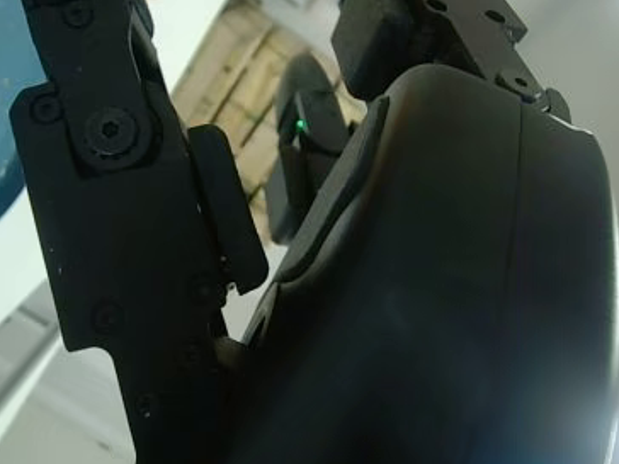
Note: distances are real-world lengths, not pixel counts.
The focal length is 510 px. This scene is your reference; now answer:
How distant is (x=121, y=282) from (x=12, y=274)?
45.5 cm

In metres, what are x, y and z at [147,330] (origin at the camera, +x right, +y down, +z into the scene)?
(-0.023, 0.014, 0.073)

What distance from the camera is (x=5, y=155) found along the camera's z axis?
0.816 feet

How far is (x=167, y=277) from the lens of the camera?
0.240 feet

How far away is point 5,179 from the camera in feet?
0.864

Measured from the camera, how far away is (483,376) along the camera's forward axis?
0.201ft

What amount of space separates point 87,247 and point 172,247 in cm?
1.2

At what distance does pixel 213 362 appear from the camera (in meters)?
0.073

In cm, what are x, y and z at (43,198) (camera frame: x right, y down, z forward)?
(-3.9, -0.5, 7.1)

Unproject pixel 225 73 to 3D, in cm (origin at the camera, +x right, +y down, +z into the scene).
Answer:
(-49.1, -92.5, 289.5)

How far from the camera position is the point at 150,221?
0.073 meters

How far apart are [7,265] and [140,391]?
41.5 cm

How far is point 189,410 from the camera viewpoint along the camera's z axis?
0.239 feet

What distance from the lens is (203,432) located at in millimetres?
73

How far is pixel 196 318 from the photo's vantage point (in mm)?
74

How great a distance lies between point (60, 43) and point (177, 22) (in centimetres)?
36.8
